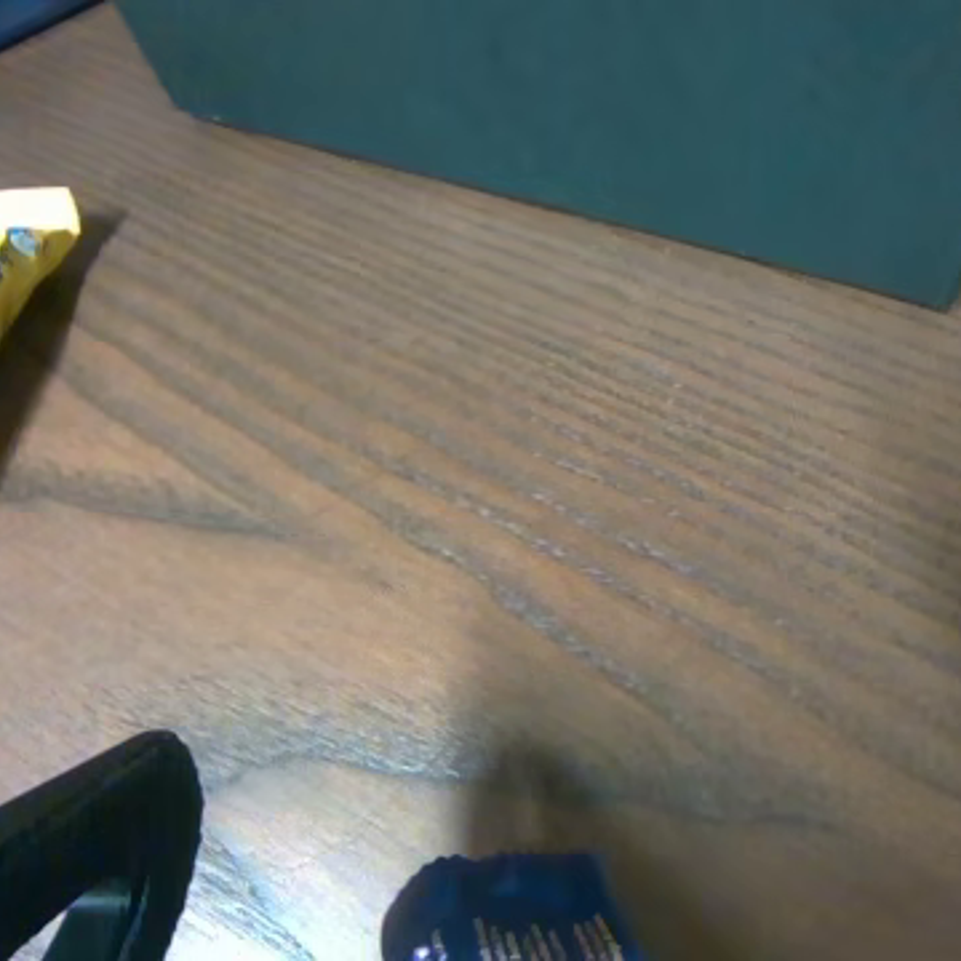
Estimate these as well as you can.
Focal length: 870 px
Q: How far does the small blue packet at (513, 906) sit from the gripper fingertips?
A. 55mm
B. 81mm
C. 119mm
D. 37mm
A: D.
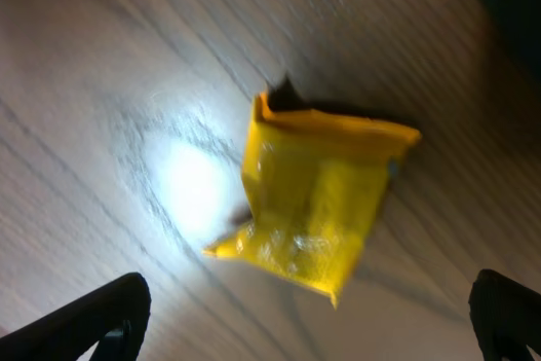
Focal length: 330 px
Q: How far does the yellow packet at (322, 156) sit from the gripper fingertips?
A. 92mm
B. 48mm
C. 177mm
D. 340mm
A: B.
